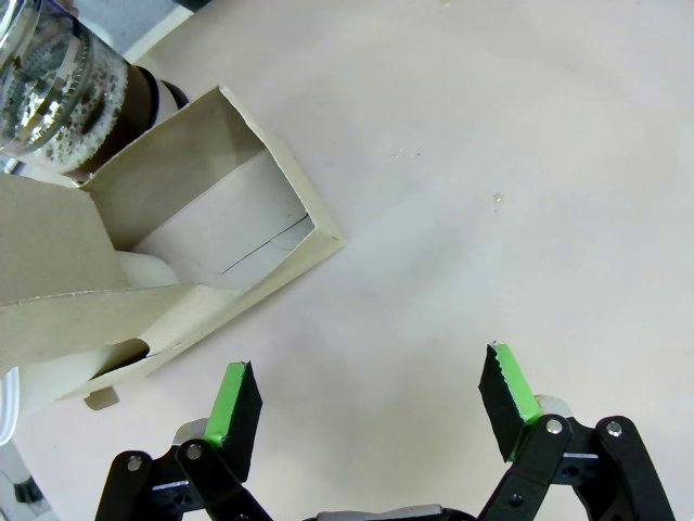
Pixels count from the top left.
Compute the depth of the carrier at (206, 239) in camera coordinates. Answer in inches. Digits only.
10.2
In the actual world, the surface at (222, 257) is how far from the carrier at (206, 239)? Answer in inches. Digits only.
0.7
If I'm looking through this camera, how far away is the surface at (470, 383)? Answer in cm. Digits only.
22.9
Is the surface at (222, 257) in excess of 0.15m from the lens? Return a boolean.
True
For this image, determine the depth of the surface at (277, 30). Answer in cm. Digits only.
26.1
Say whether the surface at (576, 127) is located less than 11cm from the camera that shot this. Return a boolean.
False
